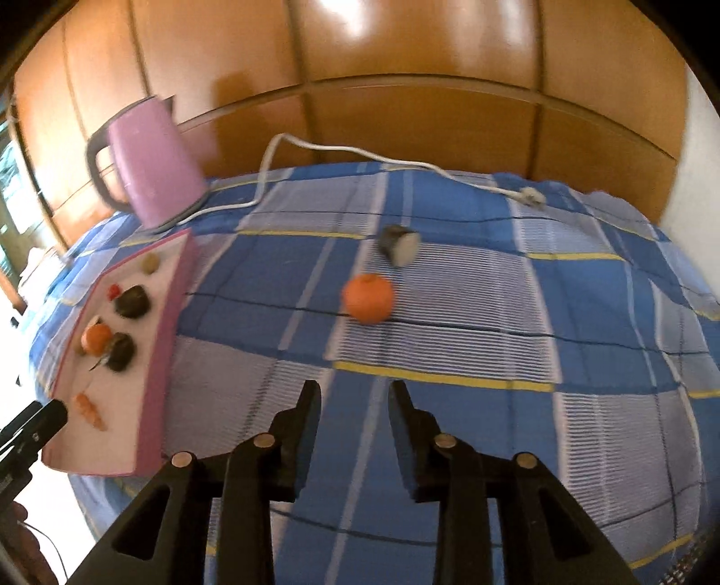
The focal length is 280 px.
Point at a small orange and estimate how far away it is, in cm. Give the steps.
Location: (368, 295)
Edge pixels: (342, 299), (393, 299)
Span in pixels = 393 - 342 = 51 px
True span ≈ 3.8 cm
Depth = focal length · true span / span in pixels = 280 · 3.8 / 51 = 20.9 cm
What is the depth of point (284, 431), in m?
0.081
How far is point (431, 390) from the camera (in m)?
0.177
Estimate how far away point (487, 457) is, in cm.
7.0
